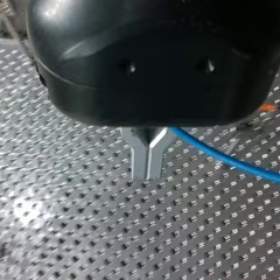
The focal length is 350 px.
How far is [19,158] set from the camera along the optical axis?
0.476 meters

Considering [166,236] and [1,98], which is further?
[1,98]

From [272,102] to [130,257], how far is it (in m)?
0.283

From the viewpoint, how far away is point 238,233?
1.441 ft

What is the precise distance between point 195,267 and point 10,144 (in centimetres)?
29.3

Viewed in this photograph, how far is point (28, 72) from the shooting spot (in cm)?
52.3

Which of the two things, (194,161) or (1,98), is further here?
(1,98)

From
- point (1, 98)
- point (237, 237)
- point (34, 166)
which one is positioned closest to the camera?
point (237, 237)

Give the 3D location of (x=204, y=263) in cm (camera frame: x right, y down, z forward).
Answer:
(7.8, 14.9, 42.9)

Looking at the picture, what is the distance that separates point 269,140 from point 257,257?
0.152 meters

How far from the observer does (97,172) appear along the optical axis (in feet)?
1.536

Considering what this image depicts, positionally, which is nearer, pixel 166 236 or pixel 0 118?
pixel 166 236

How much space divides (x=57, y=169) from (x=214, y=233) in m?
0.218

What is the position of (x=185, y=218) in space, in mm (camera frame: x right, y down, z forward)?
(56, 99, 446)

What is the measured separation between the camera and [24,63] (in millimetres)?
527

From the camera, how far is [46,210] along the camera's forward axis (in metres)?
0.453

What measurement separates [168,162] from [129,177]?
57mm

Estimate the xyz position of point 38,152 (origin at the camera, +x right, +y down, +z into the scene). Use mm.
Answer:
(-140, 17, 479)

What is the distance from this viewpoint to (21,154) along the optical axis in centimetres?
47.8

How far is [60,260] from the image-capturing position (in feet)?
1.413

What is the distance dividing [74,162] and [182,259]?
0.186m

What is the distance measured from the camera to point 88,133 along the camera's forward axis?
0.486 metres

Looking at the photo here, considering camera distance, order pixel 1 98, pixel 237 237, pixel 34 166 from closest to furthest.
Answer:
pixel 237 237, pixel 34 166, pixel 1 98
